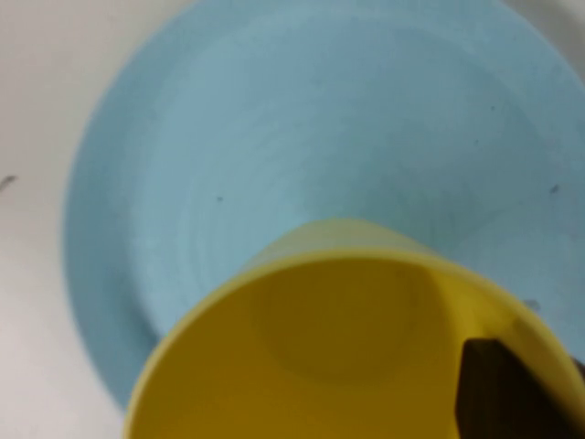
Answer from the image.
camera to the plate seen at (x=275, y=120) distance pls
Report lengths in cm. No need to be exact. 20 cm
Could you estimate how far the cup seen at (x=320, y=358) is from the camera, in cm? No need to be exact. 21 cm
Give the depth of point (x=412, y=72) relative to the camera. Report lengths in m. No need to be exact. 0.19 m
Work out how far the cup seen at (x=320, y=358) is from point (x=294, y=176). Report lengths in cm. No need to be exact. 7 cm
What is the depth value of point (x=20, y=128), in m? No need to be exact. 0.22 m
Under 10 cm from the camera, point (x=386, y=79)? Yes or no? no
